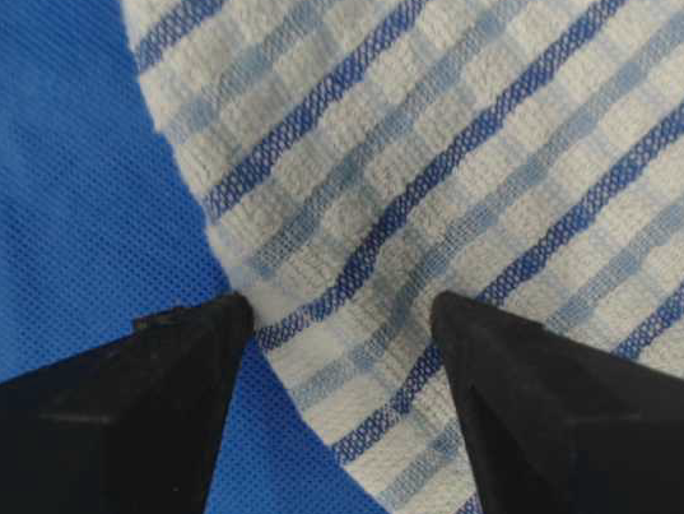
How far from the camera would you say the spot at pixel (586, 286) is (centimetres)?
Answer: 17.0 cm.
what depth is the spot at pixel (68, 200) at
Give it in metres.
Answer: 0.166 m.
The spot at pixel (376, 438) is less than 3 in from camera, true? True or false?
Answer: False.
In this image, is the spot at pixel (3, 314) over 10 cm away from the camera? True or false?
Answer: True.
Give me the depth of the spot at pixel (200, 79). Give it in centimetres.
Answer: 16.6 cm.
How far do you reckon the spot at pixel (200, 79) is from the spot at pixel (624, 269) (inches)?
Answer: 3.7 in.
